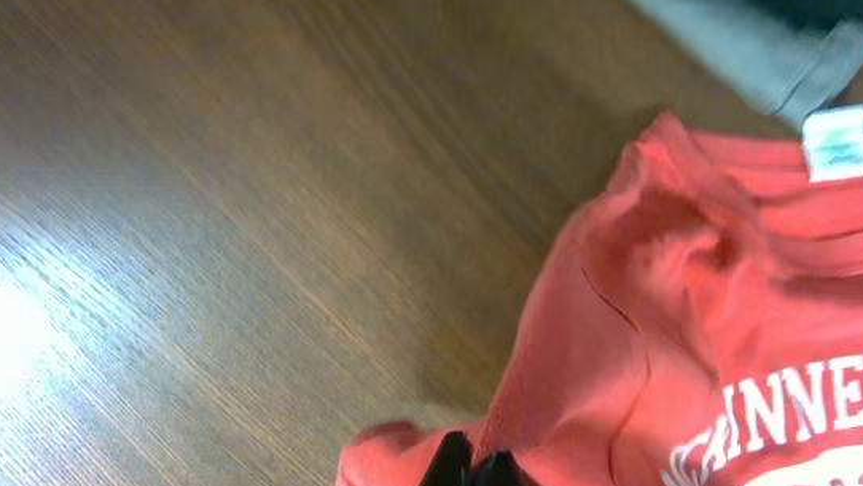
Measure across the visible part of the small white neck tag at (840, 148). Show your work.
True size ≈ 4.1 cm
Opposite edges: (835, 109), (844, 179)
Size in the image = √((844 − 835)² + (179 − 109)²) = 71 px
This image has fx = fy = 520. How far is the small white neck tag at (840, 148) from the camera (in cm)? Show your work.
Depth = focal length × true size / size in the image = 520 × 4.1 / 71 = 30.0 cm
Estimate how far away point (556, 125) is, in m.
0.297
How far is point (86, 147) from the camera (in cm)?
28.7
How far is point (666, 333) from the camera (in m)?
0.276
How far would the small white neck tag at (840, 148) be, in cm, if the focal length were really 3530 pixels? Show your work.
Depth = focal length × true size / size in the image = 3530 × 4.1 / 71 = 203.8 cm
